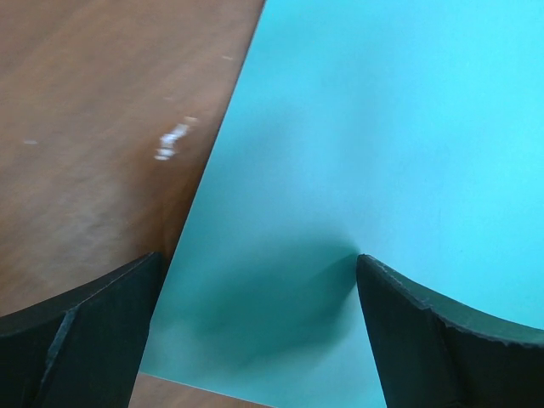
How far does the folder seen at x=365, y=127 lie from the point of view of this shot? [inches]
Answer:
5.8 inches.
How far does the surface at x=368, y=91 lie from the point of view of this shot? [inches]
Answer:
5.8 inches.
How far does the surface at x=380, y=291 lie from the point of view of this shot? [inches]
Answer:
4.6 inches.
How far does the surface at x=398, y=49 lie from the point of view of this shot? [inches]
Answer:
5.7 inches.
